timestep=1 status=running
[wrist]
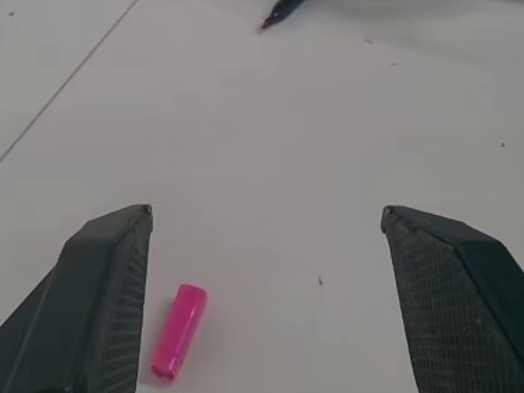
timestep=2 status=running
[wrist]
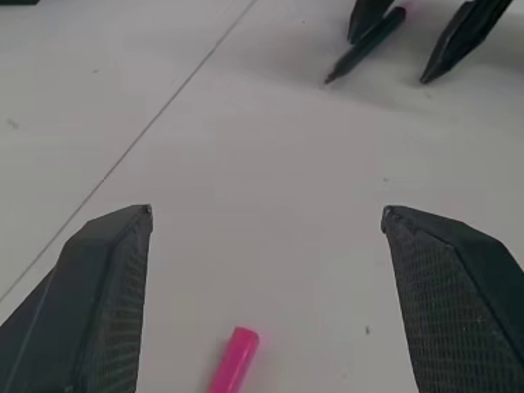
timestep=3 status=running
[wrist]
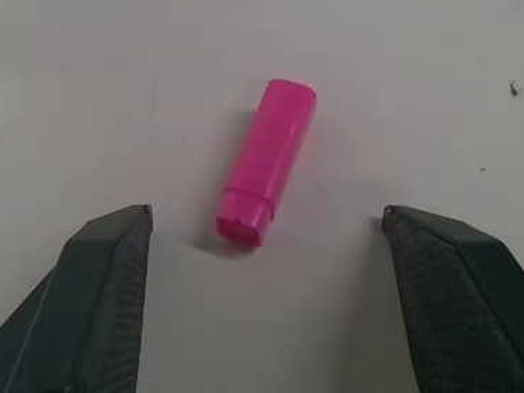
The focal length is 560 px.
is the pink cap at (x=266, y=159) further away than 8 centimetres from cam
yes

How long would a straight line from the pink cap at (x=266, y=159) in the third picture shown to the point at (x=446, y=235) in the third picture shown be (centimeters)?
3.3 centimetres

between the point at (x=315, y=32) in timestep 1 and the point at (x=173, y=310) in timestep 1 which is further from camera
the point at (x=315, y=32) in timestep 1

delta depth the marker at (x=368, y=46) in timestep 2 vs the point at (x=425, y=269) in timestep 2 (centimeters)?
27.4 centimetres

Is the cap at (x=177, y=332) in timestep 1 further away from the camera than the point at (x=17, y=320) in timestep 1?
yes

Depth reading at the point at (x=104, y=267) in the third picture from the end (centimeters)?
7.2 centimetres

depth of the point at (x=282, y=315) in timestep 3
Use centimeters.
9.5 centimetres

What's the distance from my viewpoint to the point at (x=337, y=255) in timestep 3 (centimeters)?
10.1 centimetres

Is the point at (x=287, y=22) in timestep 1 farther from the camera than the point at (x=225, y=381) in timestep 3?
yes

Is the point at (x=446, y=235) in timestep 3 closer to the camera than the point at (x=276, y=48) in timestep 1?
yes

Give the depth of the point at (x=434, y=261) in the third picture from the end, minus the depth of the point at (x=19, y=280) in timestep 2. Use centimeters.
-16.6 centimetres

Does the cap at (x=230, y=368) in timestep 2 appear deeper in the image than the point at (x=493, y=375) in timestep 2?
yes

